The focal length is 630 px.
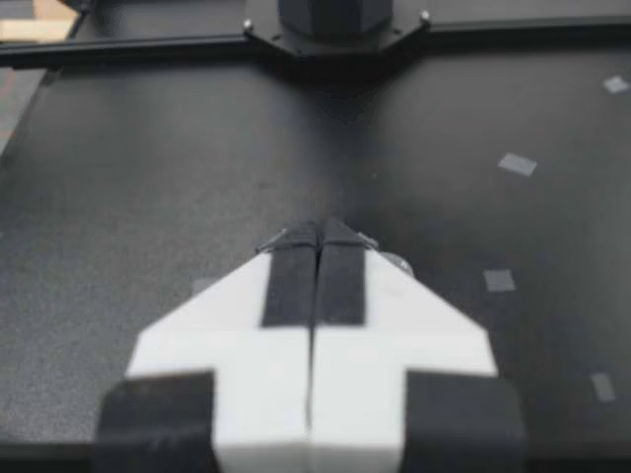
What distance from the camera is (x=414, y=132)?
1.943 ft

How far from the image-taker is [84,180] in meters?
0.57

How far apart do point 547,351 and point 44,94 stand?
56.5cm

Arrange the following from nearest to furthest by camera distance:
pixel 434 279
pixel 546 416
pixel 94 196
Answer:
pixel 546 416
pixel 434 279
pixel 94 196

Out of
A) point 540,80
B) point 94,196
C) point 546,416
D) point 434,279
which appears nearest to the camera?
point 546,416

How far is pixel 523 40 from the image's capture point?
0.70 metres

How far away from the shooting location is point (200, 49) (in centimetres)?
70.3

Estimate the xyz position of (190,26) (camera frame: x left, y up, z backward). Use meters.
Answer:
(0.148, 0.268, -0.764)

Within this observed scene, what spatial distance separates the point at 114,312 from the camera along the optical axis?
45.8 centimetres

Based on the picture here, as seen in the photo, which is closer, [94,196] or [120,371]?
[120,371]

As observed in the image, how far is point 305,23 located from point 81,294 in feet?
1.20

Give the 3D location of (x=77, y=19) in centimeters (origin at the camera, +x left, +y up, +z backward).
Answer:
(29.8, 28.8, -79.4)

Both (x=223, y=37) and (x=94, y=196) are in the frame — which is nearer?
(x=94, y=196)

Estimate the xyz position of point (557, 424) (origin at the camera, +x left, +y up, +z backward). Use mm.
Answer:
(-148, -108, -379)

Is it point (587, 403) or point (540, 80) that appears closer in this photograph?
point (587, 403)

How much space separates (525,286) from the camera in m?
0.46

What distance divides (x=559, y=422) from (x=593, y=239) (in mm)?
167

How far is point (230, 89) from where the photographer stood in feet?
2.17

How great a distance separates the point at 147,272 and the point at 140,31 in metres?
0.41

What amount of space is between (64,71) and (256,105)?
239mm

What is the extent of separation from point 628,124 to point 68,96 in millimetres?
564

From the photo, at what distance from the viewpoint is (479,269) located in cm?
46.9

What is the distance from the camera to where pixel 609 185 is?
526mm
